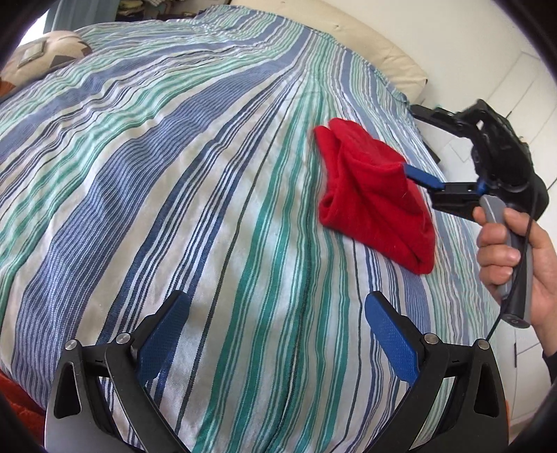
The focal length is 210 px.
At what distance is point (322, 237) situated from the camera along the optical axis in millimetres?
203

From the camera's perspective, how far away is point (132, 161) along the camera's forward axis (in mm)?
150

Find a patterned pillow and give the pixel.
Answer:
(45, 56)

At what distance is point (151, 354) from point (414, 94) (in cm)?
196.9

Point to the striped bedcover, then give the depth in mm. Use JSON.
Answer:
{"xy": [174, 174], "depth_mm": 163}

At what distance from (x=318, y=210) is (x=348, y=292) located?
8.9 centimetres

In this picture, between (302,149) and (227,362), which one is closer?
(227,362)

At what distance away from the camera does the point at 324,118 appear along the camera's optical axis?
378 mm

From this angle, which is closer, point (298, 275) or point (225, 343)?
point (225, 343)

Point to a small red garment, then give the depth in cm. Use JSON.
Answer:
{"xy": [376, 195], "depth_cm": 23.7}

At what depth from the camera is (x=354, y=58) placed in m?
1.029

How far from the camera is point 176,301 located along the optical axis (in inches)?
3.80

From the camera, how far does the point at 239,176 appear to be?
7.64 inches

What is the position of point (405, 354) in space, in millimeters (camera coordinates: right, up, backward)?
(50, -47, -61)

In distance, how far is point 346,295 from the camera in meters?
0.178

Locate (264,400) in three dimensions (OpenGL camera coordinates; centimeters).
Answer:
(-0.7, -10.9, -10.8)

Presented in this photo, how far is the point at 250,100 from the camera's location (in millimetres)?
293

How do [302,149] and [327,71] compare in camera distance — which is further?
[327,71]

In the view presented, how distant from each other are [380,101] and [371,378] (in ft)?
4.458

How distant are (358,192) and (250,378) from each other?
0.219 m
